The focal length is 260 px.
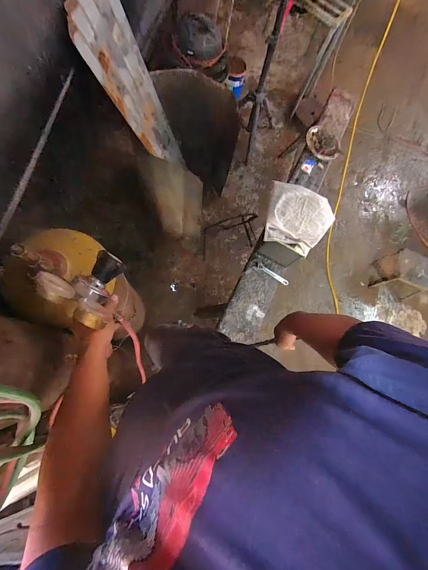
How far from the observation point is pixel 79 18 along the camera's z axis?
0.741 metres

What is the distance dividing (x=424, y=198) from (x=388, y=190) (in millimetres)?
266

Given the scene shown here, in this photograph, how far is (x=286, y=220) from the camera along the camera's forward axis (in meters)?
1.042

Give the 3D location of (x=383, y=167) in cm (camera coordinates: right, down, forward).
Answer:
(123.7, -85.0, 190.2)

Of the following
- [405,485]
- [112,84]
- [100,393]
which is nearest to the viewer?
[405,485]

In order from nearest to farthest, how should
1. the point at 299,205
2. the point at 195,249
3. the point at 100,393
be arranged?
the point at 100,393 → the point at 299,205 → the point at 195,249

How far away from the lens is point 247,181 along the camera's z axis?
5.749 ft

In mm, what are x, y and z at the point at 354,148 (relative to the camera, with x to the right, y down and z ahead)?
(1000, -968, 1857)

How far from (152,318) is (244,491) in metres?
1.509

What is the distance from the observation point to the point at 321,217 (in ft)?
3.473

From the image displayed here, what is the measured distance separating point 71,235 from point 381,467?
727 mm

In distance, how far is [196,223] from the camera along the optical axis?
4.244ft

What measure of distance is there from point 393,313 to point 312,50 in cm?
178.1

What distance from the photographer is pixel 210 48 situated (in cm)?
138.8

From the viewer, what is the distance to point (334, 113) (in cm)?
145.9

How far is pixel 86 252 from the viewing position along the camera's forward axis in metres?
0.644

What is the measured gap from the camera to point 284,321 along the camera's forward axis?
66.5 centimetres

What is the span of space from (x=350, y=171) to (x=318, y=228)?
118.9 cm

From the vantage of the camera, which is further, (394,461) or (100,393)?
(100,393)

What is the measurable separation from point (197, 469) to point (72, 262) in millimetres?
557

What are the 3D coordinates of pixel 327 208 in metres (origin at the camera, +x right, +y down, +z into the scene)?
(0.462, -0.311, 1.062)

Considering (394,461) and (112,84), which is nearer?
(394,461)
